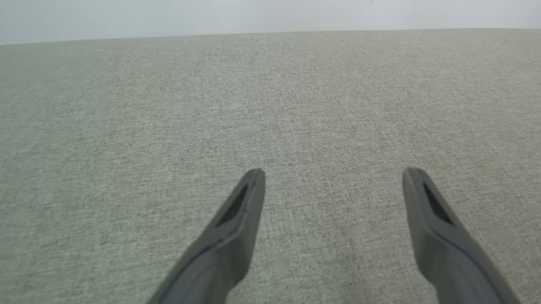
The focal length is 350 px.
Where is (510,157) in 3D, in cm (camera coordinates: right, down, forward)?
(14.3, 0.4, 18.9)

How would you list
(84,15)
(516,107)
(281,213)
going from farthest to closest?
(84,15)
(516,107)
(281,213)

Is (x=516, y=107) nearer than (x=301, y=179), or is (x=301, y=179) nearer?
(x=301, y=179)

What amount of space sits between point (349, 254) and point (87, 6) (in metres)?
0.508

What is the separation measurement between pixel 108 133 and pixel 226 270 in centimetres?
16.1

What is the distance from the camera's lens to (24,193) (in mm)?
183

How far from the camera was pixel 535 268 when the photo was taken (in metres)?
0.141

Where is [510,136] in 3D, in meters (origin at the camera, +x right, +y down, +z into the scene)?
(0.154, -0.010, 0.204)

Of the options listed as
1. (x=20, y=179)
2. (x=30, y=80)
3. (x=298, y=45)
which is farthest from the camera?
(x=298, y=45)

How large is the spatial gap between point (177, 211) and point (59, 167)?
0.072 meters

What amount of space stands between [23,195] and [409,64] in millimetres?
275

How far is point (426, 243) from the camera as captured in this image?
75 mm

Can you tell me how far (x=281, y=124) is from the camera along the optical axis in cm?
21.6

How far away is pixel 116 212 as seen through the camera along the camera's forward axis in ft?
0.565

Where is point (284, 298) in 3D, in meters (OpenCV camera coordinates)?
(0.006, 0.058, 0.138)

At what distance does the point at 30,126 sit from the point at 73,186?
68mm

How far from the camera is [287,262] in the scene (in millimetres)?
149

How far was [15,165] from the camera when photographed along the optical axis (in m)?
0.198

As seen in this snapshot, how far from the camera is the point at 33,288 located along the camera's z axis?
0.148 meters

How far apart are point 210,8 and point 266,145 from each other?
1.270 feet

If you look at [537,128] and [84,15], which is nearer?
[537,128]

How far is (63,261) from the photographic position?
0.155m

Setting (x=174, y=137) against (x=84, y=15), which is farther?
(x=84, y=15)
